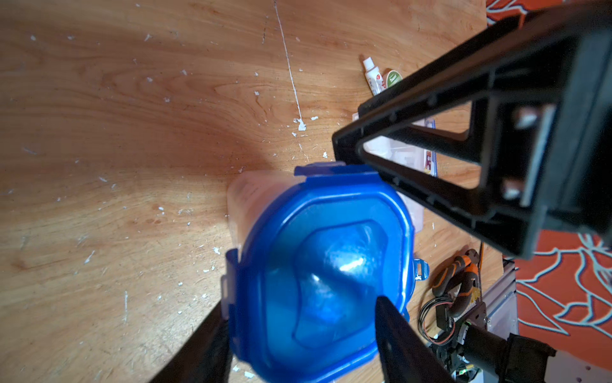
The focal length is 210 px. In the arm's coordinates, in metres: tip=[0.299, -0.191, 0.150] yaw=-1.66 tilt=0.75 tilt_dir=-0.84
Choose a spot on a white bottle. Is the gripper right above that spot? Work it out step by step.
White bottle: pixel (375, 78)
Spot straight below the gripper: (309, 306)
Gap right in the picture ~ 0.174 m
Gap up in the picture ~ 0.192 m
Picture right, in the arm's axes = (cos(yaw), sin(yaw)) = (cos(-1.66), sin(-1.66)) = (-0.089, -0.996)
Picture up, in the arm's axes = (-sin(yaw), cos(yaw)) = (0.996, -0.089)
Move = gap right * picture right + gap up * picture up = 0.174 * (-0.089, -0.996) + 0.192 * (0.996, -0.089) = (0.176, -0.190) m
Target = tip + move = (0.299, -0.191) + (0.176, -0.190) = (0.475, -0.381) m
Distance to move = sqrt(0.176**2 + (-0.190)**2) = 0.259 m
Lined up (within 0.02 m)? 0.259 >= 0.02, so no
